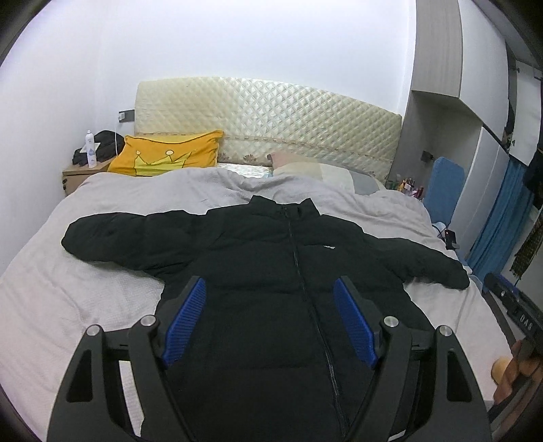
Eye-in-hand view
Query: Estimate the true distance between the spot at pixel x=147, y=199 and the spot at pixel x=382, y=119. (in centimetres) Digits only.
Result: 134.1
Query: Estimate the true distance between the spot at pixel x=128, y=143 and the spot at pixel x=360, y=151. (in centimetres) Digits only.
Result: 139.3
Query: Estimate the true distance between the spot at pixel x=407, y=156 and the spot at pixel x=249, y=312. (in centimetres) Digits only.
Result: 150.2
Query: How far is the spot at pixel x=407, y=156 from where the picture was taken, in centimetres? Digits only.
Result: 121.9
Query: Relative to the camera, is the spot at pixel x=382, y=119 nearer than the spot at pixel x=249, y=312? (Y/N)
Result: N
